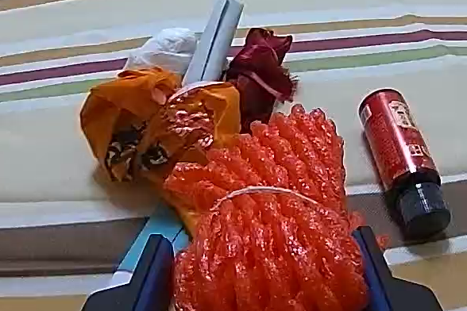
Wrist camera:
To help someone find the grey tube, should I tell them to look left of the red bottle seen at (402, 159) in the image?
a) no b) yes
b) yes
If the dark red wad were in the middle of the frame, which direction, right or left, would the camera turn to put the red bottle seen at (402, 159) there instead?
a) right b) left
a) right
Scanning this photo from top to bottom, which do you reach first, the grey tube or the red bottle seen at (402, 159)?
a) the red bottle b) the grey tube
b) the grey tube
